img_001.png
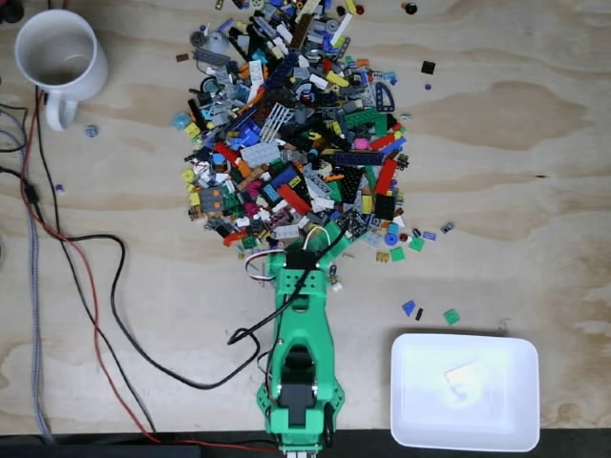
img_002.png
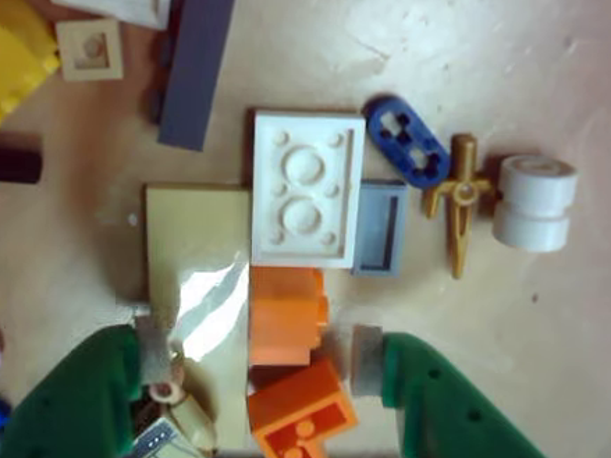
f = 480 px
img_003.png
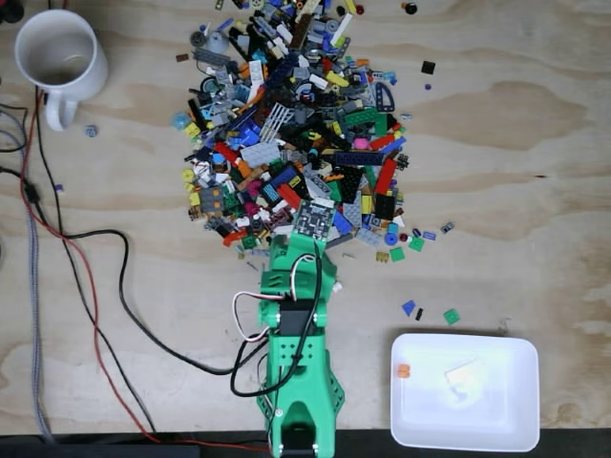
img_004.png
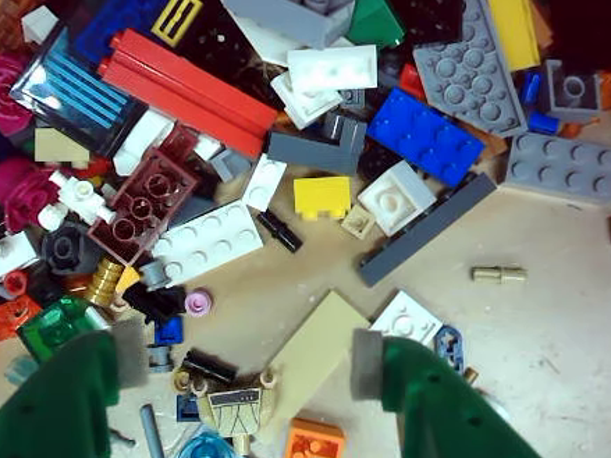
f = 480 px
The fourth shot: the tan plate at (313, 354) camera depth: 0.24 metres
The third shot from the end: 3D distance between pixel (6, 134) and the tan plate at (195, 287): 0.06 metres
